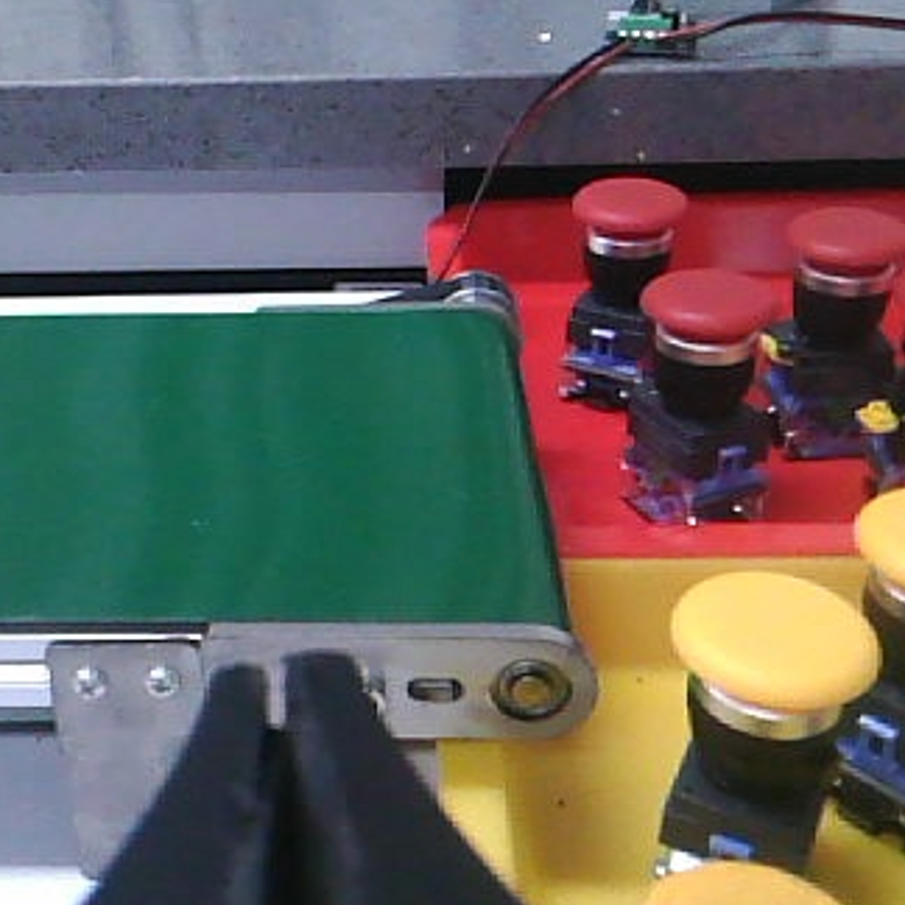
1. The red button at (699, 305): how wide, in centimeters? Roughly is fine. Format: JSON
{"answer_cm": 4}
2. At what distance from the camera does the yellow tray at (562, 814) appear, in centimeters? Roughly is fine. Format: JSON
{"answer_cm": 33}
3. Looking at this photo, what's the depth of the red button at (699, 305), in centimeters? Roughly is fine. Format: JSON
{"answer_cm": 39}
